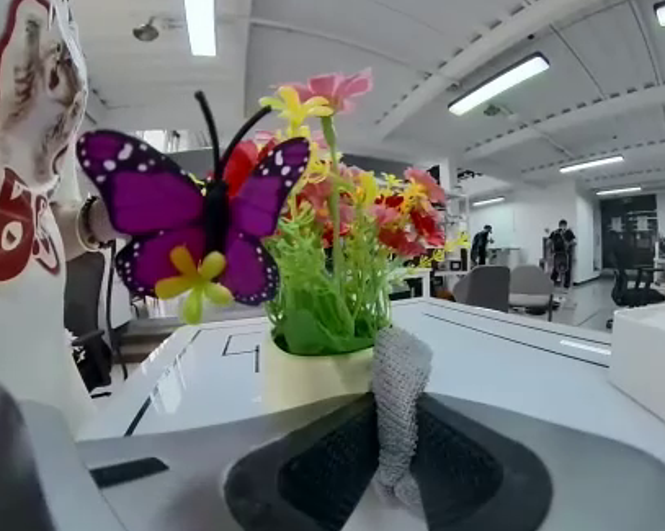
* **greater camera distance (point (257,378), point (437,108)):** Point (437,108).
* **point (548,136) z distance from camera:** 2.75 metres.
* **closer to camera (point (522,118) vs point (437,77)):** Point (437,77).
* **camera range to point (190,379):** 0.26 metres.
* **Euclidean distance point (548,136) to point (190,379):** 4.88 metres.
